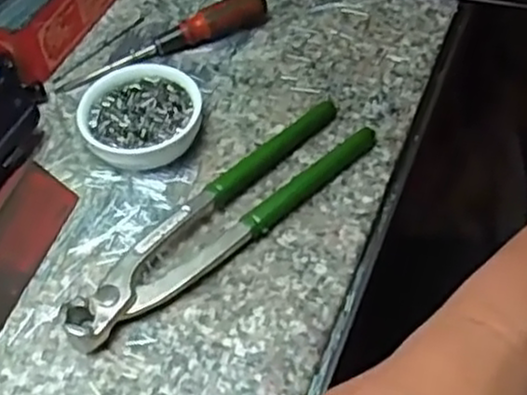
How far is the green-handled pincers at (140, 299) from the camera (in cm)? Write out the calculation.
Endpoints: (81, 351), (367, 128)
Physical span ≈ 19.4 cm
Span in pixels = sqrt((367 - 81)^2 + (351 - 128)^2) = 363 px
Focal length ≈ 740 px
Distance = focal length * physical span / span in pixels = 740 * 19.4 / 363 = 39.5 cm
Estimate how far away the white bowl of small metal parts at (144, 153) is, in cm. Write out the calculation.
Endpoints: (75, 117), (201, 116)
Physical span ≈ 7.5 cm
Span in pixels = sqrt((201 - 75)^2 + (117 - 116)^2) = 126 px
Distance = focal length * physical span / span in pixels = 740 * 7.5 / 126 = 44.0 cm
